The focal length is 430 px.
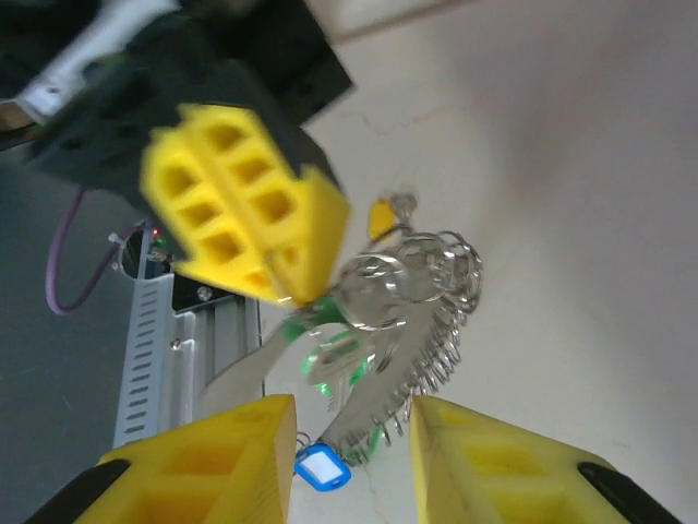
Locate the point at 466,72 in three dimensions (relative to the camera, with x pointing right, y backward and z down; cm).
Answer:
(13.7, -48.9, -21.7)

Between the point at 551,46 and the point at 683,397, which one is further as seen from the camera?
the point at 551,46

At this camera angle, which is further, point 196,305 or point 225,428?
point 196,305

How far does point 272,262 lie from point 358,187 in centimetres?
31.9

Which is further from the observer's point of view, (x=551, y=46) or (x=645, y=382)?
(x=551, y=46)

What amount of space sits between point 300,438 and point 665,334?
26.4cm

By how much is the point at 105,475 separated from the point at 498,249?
0.338 meters

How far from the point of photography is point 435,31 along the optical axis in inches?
21.58

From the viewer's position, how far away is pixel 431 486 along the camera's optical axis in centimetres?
7.1

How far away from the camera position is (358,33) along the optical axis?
1.995 ft

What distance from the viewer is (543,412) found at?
28.1cm

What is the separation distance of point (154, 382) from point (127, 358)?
1.68 inches

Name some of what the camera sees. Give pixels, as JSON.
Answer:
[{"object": "keys", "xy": [323, 469]}]

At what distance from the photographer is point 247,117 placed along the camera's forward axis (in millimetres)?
120

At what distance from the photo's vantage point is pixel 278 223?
12.3 centimetres

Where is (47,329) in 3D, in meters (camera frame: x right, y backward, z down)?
(-0.303, -0.429, 0.068)

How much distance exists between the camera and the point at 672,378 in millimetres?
273

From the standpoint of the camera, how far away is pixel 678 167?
35.5 centimetres
